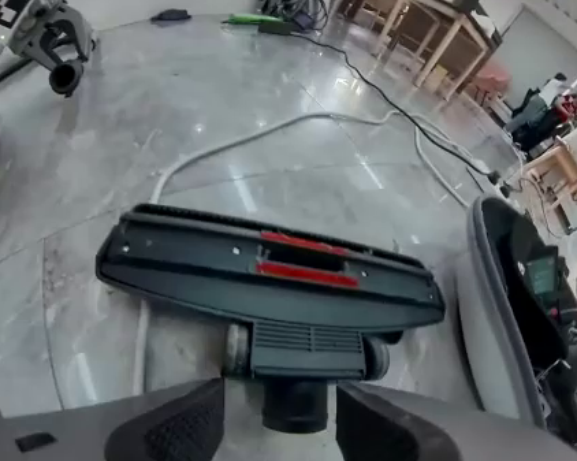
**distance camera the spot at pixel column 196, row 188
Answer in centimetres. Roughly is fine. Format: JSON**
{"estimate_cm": 20}

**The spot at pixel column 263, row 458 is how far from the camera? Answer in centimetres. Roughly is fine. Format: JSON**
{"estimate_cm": 9}

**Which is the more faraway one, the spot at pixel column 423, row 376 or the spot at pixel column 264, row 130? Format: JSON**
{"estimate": "spot at pixel column 264, row 130"}

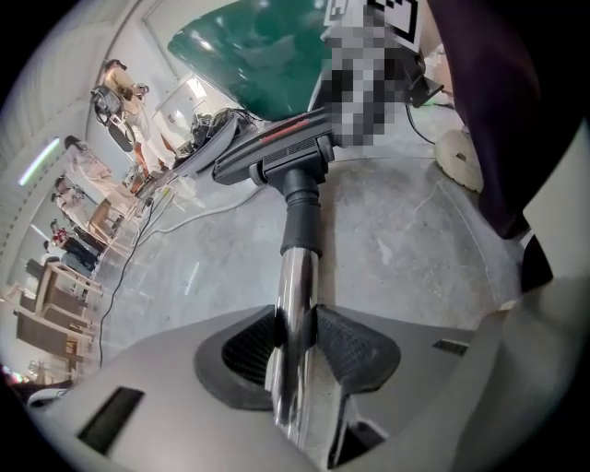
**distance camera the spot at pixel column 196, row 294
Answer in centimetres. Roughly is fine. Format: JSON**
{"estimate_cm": 17}

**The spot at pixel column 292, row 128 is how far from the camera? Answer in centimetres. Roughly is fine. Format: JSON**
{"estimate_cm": 15}

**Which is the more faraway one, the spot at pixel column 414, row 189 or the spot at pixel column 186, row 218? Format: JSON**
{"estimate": "spot at pixel column 186, row 218"}

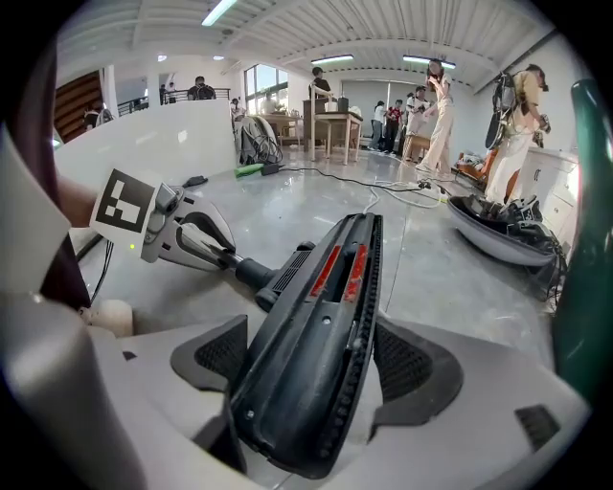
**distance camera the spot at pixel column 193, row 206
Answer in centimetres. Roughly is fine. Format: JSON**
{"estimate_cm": 17}

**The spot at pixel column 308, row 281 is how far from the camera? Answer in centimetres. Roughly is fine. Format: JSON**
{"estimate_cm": 11}

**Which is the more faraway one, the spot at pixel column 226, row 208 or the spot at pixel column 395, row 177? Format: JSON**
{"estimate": "spot at pixel column 395, row 177"}

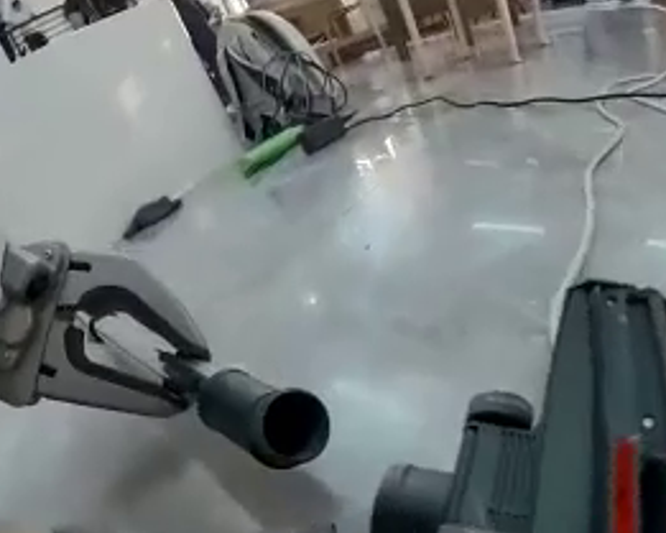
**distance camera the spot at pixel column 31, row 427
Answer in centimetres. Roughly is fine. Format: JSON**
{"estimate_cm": 42}

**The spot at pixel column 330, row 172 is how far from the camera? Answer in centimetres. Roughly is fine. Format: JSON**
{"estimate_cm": 73}

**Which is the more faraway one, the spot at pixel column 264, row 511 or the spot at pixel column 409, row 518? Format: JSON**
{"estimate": "spot at pixel column 264, row 511"}

